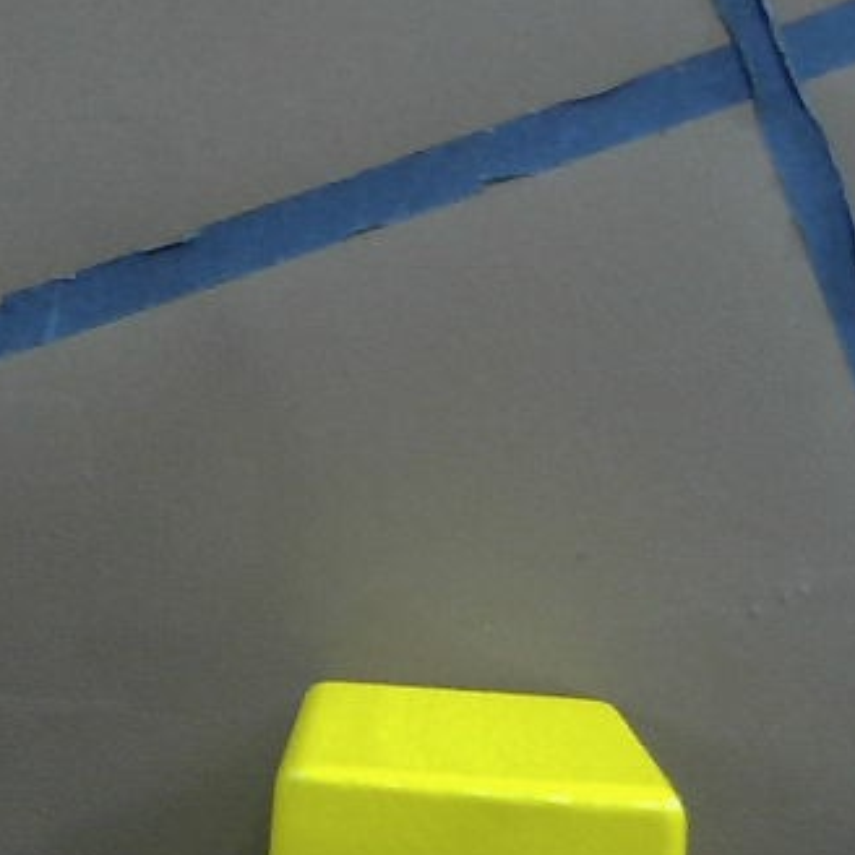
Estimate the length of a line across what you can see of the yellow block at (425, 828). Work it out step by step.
Actual size ≈ 4.8 cm
Endpoints: (275, 828), (684, 828)
Size in pixels = 684 - 275 = 409 px
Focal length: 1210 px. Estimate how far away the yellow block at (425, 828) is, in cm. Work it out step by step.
Distance from the camera = focal length * actual size / size in pixels = 1210 * 4.8 / 409 = 14.2 cm
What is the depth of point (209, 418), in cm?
19.7
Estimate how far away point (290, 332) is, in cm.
19.8
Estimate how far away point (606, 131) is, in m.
0.20
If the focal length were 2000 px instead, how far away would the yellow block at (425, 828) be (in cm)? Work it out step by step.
Distance from the camera = focal length * actual size / size in pixels = 2000 * 4.8 / 409 = 23.5 cm
